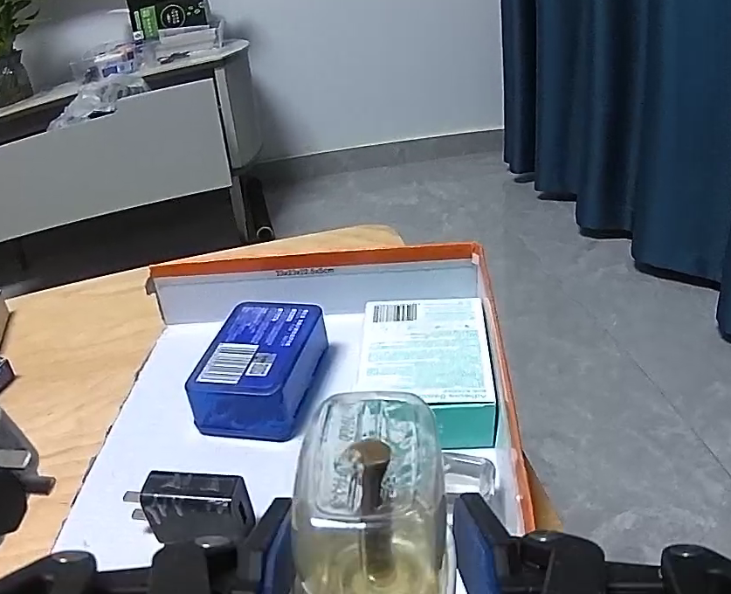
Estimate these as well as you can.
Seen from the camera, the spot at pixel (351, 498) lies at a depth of 0.11 m.
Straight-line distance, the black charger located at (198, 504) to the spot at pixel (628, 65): 1.20 m.
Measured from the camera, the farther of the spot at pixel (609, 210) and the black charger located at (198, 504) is the spot at pixel (609, 210).
